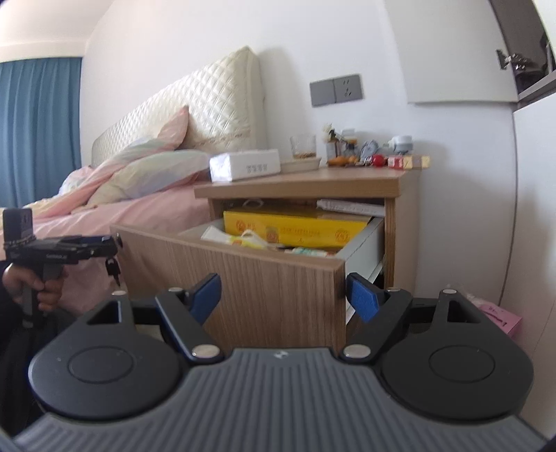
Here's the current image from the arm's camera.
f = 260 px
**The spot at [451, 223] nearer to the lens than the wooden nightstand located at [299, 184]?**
no

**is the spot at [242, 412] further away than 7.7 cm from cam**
no

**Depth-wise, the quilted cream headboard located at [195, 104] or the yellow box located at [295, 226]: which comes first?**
That would be the yellow box.

